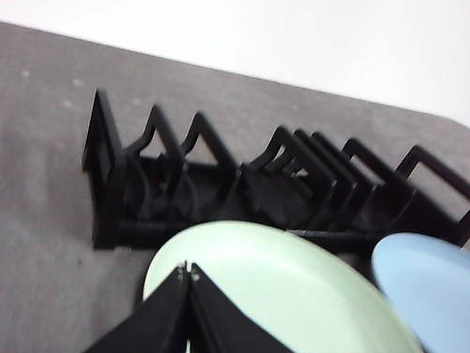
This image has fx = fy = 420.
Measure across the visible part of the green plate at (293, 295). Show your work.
Actual size ≈ 19.7 cm
Opposite edges: (163, 246), (415, 339)
Size in pixels = √((415 - 163)² + (339 - 246)²) = 269 px
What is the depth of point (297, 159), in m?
0.413
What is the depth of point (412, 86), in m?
0.949
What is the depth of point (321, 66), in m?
0.858
